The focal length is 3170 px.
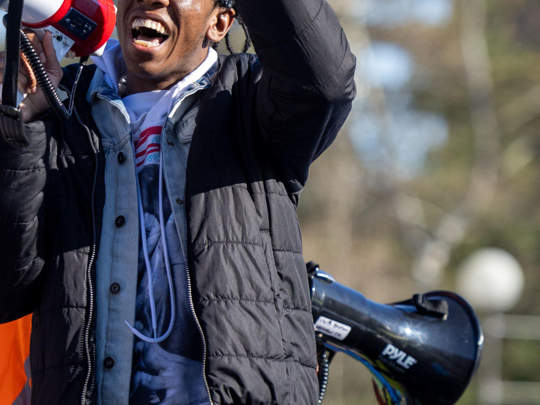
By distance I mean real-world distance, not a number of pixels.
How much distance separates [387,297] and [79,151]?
38.4 m

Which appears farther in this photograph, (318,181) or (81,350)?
(318,181)

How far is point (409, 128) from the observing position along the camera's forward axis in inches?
1890

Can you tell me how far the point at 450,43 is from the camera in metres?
46.4

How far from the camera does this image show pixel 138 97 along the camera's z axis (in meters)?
6.23

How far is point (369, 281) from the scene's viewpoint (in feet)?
143

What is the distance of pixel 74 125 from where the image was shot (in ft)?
20.1

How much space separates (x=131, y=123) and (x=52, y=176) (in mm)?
227

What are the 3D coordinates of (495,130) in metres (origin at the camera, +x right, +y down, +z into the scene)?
(3.40, -1.09, 47.78)

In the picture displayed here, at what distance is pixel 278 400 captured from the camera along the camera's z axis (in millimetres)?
5720

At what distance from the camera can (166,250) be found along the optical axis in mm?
5889

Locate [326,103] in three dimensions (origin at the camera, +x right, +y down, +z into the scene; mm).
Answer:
(102, -179, 5733)

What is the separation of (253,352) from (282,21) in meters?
0.61

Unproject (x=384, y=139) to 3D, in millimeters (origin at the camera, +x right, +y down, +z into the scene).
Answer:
(1622, -886, 44799)

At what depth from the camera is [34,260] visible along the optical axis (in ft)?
19.4

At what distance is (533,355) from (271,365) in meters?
46.3

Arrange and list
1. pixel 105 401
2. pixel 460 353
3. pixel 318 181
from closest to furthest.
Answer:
1. pixel 105 401
2. pixel 460 353
3. pixel 318 181

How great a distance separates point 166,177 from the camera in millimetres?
5986

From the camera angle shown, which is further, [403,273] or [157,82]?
[403,273]

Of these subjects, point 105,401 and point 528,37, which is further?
point 528,37

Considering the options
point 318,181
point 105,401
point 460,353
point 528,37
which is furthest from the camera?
point 528,37

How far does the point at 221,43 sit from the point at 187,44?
5.49 ft

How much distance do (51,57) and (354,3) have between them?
3723 cm
